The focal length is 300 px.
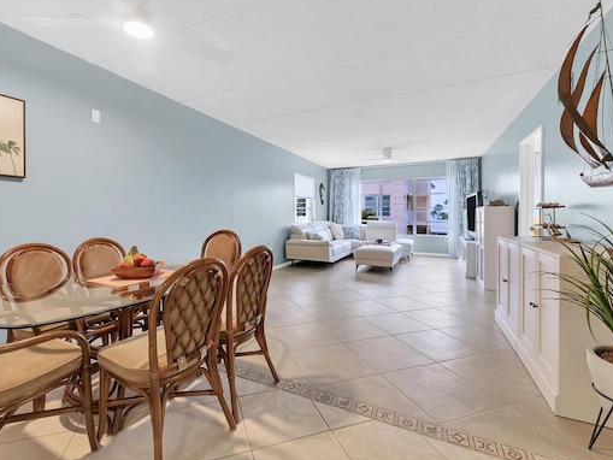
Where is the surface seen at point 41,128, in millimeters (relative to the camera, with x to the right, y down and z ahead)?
(-2112, -811, 2197)

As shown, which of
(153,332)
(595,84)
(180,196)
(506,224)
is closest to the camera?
(153,332)

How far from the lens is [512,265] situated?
270 cm

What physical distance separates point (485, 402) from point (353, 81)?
2.84 m

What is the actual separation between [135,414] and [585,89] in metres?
3.70

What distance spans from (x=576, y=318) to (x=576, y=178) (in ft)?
4.19

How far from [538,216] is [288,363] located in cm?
290

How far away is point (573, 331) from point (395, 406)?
1.05 m

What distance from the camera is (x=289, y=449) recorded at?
58.1 inches

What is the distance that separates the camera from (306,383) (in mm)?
2048

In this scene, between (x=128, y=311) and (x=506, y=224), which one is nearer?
(x=128, y=311)

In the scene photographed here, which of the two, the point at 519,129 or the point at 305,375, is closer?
the point at 305,375

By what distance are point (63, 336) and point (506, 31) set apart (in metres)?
3.31

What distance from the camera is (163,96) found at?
3.30 m

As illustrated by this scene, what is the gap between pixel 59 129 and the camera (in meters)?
2.32

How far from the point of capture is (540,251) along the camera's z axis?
80.9 inches

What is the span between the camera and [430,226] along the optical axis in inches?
334

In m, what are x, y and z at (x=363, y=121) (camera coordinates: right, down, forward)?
(0.79, -1.59, 4.42)

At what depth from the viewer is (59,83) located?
91.0 inches

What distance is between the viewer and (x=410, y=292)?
14.7 ft

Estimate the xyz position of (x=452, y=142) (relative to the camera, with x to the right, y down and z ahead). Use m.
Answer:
(2.67, -1.64, 5.83)

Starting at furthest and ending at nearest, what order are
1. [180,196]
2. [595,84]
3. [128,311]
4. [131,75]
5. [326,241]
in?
[326,241]
[180,196]
[131,75]
[595,84]
[128,311]

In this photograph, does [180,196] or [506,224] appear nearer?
[180,196]
